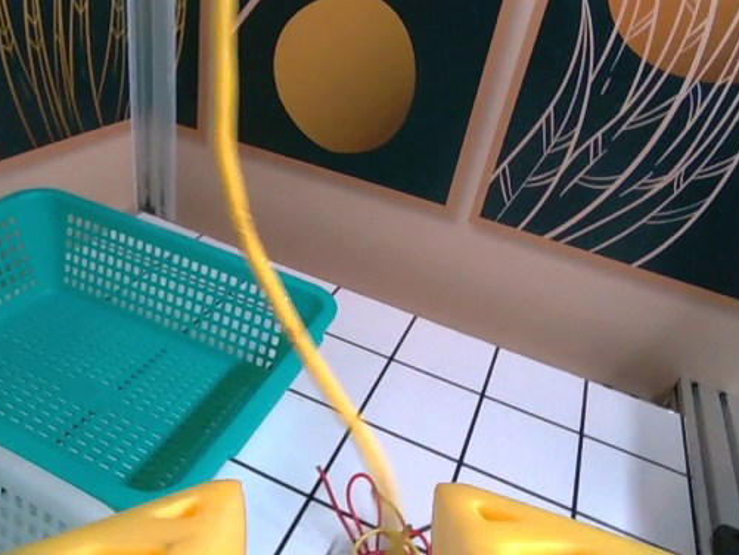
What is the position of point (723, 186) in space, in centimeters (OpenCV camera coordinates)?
(34.7, -8.9, 59.7)

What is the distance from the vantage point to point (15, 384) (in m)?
0.483

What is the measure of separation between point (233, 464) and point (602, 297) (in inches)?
17.94

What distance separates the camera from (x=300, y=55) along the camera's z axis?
0.689 metres

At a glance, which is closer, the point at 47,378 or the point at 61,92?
the point at 47,378

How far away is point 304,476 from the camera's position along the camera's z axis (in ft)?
1.540

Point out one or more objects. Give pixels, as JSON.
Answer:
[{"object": "yellow cable", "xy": [248, 223]}]

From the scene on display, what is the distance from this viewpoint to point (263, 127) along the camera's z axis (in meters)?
0.747

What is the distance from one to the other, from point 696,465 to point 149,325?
551 millimetres

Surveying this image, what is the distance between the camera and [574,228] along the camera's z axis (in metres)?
0.665

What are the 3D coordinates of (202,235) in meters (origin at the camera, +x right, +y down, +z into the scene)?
(-0.224, -0.056, 0.772)

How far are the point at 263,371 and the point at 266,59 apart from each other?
1.273 ft

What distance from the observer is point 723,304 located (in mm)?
643

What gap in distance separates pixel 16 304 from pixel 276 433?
300 millimetres

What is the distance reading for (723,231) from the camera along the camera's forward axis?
61.4cm

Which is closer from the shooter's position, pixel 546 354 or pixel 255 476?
pixel 255 476

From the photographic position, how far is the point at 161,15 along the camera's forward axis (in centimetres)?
70.5
